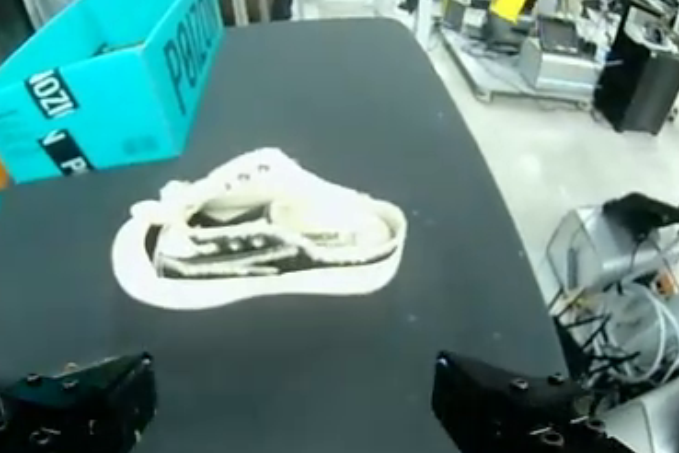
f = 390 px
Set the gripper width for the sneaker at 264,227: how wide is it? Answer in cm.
The width across the sneaker at 264,227 works out to 12.3 centimetres.
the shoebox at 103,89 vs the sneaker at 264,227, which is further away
As for the shoebox at 103,89 and the sneaker at 264,227, the farther away is the shoebox.
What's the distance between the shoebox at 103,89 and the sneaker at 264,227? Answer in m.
The straight-line distance between the shoebox at 103,89 and the sneaker at 264,227 is 0.248 metres.
